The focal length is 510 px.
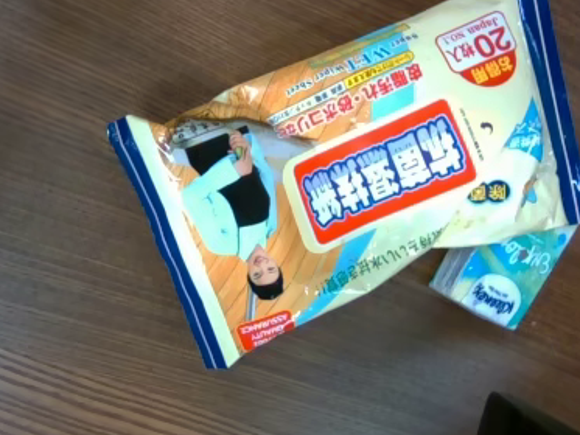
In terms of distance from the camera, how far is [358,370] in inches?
12.39

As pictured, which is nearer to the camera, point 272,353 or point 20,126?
point 20,126

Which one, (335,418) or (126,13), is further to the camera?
(335,418)

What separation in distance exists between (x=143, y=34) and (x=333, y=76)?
95 mm

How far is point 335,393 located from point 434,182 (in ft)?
0.475

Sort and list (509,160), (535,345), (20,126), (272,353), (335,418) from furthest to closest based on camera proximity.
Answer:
(535,345) → (335,418) → (272,353) → (509,160) → (20,126)

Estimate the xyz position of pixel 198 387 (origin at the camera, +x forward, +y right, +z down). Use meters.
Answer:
(0.288, -0.054, 0.100)

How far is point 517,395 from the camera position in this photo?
351 mm

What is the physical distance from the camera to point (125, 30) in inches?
9.55

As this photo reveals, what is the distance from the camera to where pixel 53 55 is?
0.235 meters

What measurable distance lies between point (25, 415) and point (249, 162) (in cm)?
19.2

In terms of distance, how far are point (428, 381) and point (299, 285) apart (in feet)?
0.446

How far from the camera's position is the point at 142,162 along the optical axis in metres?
0.222

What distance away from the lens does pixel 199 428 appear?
0.964ft

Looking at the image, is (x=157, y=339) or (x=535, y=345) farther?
(x=535, y=345)

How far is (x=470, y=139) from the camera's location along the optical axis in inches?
9.98

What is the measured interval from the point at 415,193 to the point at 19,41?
20.5cm

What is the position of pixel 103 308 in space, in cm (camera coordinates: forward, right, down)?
(26.4, -10.2, 5.0)

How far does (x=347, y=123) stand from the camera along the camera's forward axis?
0.250 metres

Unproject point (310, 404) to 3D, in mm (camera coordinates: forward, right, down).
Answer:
(310, 12, 116)

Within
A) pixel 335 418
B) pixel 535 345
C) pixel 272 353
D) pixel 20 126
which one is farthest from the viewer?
pixel 535 345

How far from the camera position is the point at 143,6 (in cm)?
24.3

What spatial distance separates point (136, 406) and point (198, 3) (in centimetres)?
22.2
